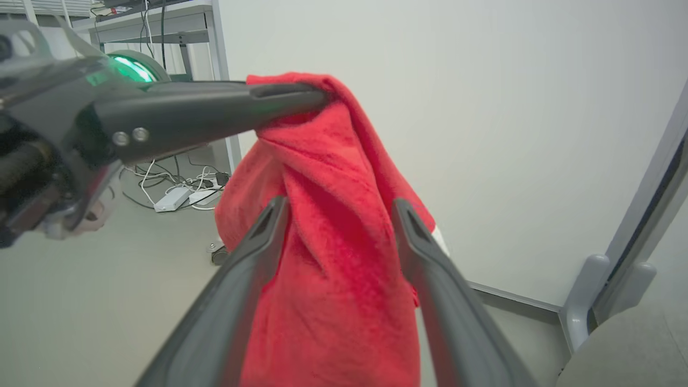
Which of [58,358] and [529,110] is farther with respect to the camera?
[58,358]

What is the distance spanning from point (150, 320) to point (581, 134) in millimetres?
1035

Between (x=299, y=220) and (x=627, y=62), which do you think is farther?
(x=627, y=62)

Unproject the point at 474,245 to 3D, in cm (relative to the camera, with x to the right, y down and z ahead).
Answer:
(32.3, 12.8, 62.9)

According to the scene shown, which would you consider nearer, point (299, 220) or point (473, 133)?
point (299, 220)

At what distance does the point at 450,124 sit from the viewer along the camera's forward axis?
1.797 ft

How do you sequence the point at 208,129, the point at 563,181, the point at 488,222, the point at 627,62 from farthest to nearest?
1. the point at 488,222
2. the point at 563,181
3. the point at 627,62
4. the point at 208,129

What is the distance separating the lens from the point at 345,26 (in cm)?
56.1

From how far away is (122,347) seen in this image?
0.58 metres

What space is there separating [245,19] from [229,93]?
28.71 inches

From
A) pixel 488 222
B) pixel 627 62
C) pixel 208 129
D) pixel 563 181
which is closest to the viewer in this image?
pixel 208 129

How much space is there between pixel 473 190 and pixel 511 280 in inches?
10.02

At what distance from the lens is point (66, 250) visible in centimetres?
89.2

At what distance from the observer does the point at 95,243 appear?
0.93 m

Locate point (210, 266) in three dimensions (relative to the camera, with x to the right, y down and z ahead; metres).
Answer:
(-0.413, 0.236, 0.826)

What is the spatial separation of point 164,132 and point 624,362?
0.49 m

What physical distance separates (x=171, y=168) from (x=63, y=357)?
45.78 inches

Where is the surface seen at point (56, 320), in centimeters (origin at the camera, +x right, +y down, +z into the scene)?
(-74.5, 33.5, 64.2)

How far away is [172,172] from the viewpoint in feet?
4.88

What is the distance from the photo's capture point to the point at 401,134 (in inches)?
23.59

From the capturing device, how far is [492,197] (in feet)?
1.86

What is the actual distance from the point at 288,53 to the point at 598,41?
1.995 ft

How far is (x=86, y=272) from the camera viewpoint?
2.622ft
